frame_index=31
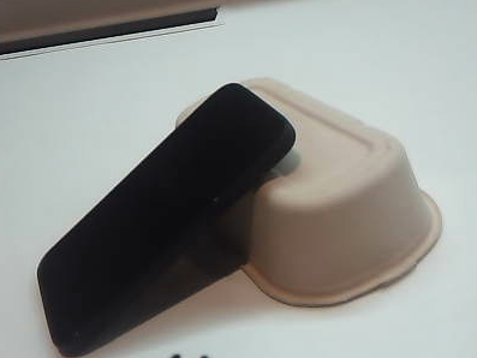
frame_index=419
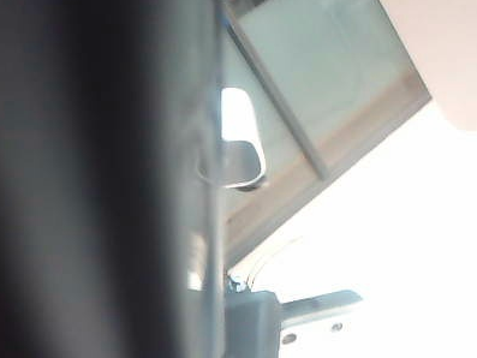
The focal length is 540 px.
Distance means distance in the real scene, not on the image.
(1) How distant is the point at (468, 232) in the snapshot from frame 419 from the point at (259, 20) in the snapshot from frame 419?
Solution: Measured in 3D, the distance from the point at (259, 20) in the snapshot from frame 419 to the point at (468, 232) in the snapshot from frame 419 is 102.8 inches.
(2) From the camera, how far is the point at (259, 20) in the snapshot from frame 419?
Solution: Along the camera's viewing axis, the point at (259, 20) in the snapshot from frame 419 is 124.4 inches out.
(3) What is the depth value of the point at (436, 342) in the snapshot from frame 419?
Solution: The point at (436, 342) in the snapshot from frame 419 appears at a camera distance of 24.0 inches.
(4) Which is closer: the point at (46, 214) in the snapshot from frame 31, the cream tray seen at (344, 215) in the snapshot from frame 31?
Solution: Comparing the point at (46, 214) in the snapshot from frame 31 with the cream tray seen at (344, 215) in the snapshot from frame 31, the nearer to the camera is the cream tray seen at (344, 215) in the snapshot from frame 31.
